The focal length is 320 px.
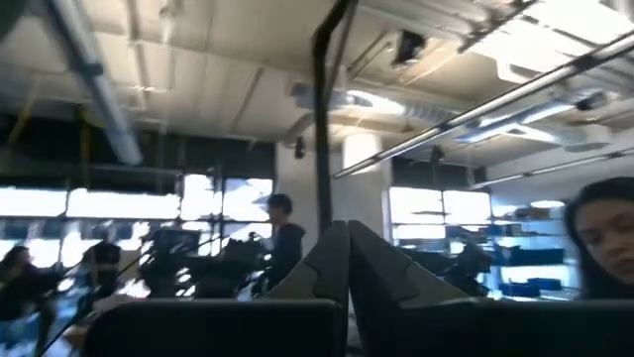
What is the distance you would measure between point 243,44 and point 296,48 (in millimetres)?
447

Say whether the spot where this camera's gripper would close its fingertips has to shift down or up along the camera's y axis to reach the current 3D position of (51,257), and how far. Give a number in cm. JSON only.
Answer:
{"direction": "down", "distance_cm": 78.1}

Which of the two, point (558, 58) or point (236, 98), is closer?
point (558, 58)

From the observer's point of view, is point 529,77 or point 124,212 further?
point 124,212

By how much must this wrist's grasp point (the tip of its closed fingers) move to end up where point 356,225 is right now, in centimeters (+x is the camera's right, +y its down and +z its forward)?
(0.2, -0.5, -0.8)

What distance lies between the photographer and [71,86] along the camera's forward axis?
315.2 centimetres

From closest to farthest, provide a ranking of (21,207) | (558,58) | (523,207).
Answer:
(558,58), (21,207), (523,207)

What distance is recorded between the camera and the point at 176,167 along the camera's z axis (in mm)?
4083

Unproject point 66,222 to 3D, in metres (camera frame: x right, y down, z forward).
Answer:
(-2.798, 0.454, 3.525)

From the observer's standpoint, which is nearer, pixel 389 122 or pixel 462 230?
pixel 389 122

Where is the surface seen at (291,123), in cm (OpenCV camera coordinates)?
(-34.3, -72.9, 403.3)

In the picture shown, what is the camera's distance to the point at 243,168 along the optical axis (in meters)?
4.311

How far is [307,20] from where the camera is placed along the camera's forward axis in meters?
2.438

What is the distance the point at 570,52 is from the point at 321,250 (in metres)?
3.158

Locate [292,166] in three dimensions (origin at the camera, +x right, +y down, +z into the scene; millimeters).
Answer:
(-363, -214, 4429)

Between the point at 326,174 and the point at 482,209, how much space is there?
447.2 centimetres

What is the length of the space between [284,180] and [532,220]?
342.4 cm

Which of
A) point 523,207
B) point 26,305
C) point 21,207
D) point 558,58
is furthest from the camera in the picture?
point 523,207

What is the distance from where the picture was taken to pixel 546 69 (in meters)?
2.534

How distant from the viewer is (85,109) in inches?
139.95

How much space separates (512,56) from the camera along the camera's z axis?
2419mm

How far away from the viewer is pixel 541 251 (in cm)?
420.1

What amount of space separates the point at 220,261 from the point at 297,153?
3.916m

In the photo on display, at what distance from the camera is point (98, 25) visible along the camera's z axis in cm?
240.8

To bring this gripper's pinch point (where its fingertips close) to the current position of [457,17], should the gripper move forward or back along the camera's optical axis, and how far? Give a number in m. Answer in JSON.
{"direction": "forward", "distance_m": 2.014}

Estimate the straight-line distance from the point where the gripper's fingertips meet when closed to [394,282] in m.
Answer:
0.045

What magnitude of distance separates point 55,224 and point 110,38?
87.80 inches
